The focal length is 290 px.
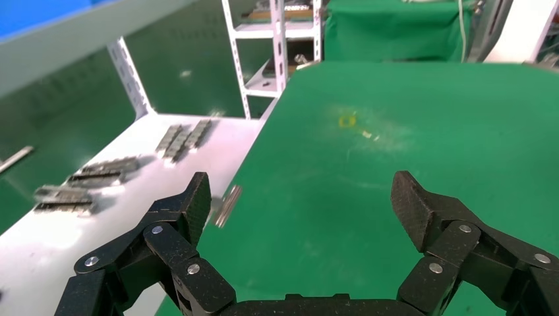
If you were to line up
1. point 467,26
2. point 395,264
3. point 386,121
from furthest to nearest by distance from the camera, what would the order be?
point 467,26, point 386,121, point 395,264

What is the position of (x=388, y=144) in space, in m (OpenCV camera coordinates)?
(0.189, -0.030, 0.500)

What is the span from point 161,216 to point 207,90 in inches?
99.25

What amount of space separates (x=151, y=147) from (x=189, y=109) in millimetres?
1611

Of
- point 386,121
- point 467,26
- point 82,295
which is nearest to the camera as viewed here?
point 82,295

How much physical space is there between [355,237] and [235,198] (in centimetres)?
18.4

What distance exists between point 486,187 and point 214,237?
391mm

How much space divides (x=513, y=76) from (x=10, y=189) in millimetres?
2591

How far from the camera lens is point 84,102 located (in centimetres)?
222.4

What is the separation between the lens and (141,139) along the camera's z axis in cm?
80.3

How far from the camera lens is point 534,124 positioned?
50.4cm

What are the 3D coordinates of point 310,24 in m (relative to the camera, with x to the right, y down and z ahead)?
(0.163, -0.730, 1.520)

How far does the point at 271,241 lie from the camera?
375 mm

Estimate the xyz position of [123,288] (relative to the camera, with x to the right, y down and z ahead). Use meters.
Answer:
(-0.054, 0.044, 0.097)

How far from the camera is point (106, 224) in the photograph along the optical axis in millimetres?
570

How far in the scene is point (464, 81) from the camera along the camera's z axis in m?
0.64

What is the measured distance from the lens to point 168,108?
232.4cm

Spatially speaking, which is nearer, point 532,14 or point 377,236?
point 377,236

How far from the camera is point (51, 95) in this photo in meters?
2.16

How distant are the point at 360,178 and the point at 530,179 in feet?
0.79

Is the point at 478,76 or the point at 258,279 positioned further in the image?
the point at 478,76

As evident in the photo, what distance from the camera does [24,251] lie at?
1.752ft

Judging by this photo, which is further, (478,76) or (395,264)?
(478,76)
